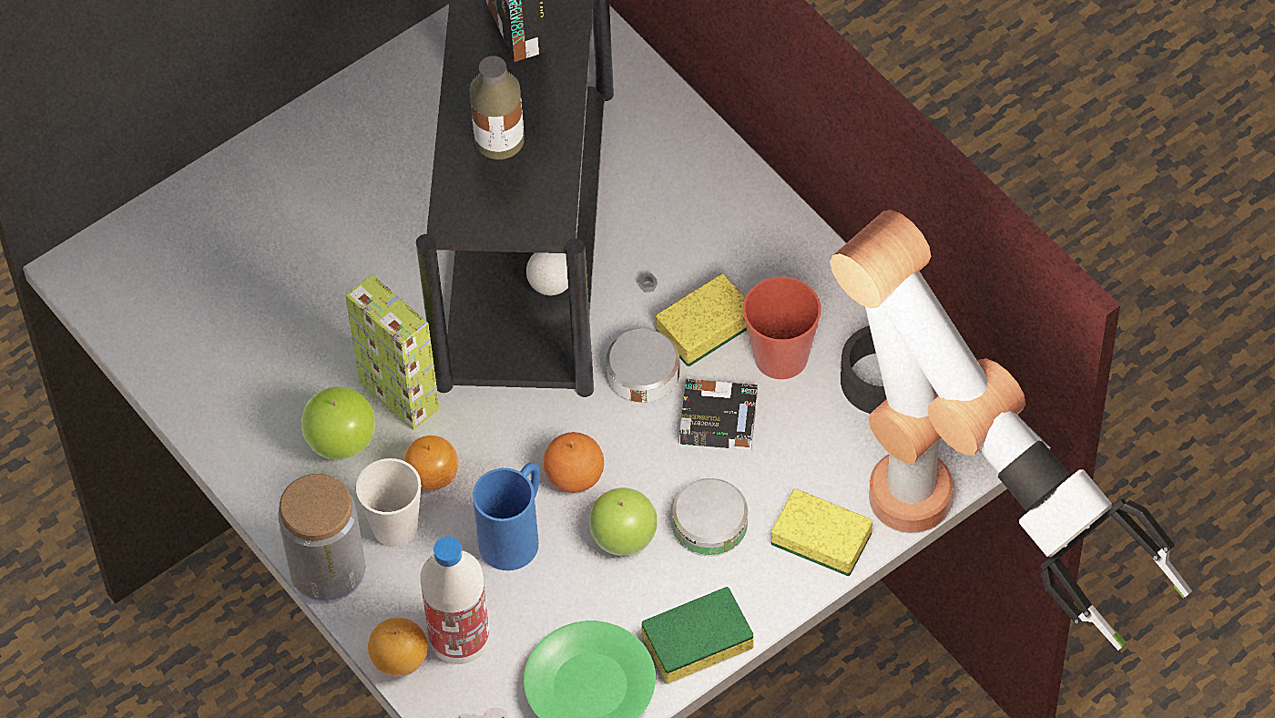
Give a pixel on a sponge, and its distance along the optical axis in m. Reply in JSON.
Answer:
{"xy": [821, 532], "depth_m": 4.094}

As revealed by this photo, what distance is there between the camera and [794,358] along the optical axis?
4197 millimetres

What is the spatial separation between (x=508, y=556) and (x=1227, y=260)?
1.618 m

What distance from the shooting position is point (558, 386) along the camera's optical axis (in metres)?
4.239

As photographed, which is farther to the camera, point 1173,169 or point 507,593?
point 1173,169

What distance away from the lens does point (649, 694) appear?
13.133ft

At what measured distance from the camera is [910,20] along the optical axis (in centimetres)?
555.4

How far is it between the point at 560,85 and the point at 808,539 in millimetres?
582

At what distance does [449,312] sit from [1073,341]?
2.411 ft

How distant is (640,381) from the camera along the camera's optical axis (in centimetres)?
420.4

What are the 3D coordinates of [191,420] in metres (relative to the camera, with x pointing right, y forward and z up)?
(-0.517, 4.231, -0.071)

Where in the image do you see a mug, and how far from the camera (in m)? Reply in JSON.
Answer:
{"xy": [507, 517], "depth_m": 4.142}

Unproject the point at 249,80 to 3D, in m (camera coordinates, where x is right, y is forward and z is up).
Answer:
(-0.466, 4.390, 0.335)

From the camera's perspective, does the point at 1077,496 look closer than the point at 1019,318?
Yes

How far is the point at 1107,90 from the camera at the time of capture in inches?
215.51

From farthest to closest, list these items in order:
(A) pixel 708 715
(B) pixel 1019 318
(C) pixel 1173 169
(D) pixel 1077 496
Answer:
(C) pixel 1173 169
(A) pixel 708 715
(B) pixel 1019 318
(D) pixel 1077 496

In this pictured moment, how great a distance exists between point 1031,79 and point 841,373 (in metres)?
1.388

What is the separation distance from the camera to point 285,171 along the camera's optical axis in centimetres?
442.0

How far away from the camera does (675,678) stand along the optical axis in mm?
4027
